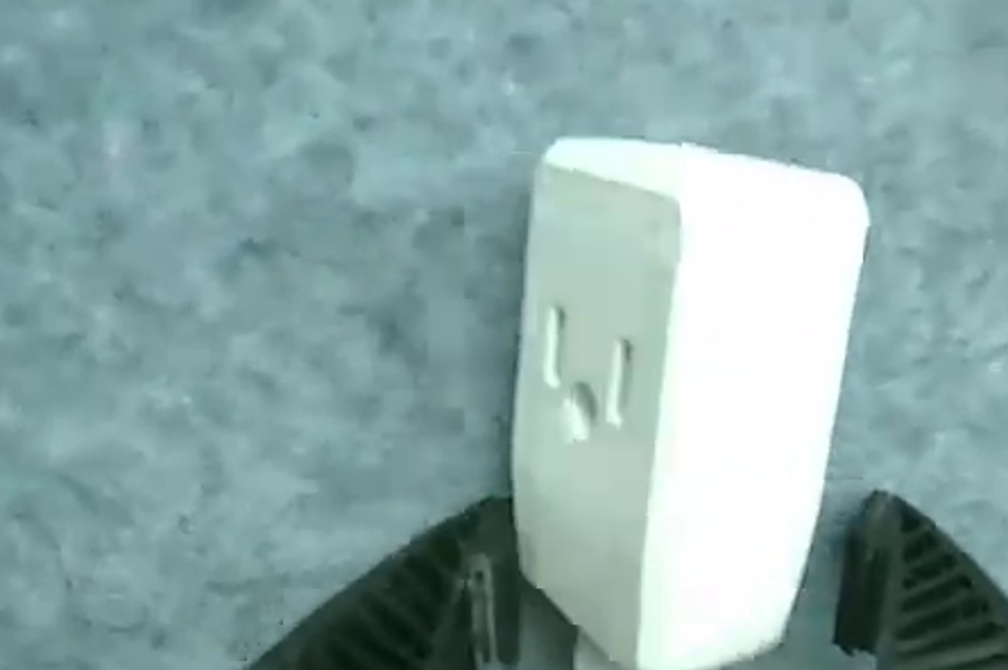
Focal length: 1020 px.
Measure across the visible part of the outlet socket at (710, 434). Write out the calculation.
True size: about 3.4 cm
Opposite edges: (515, 401), (828, 455)
Size in pixels = sqrt((828 - 515)^2 + (455 - 401)^2) = 318 px
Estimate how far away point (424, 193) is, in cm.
11.3
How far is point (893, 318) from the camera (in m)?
0.117
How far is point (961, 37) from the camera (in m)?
0.110
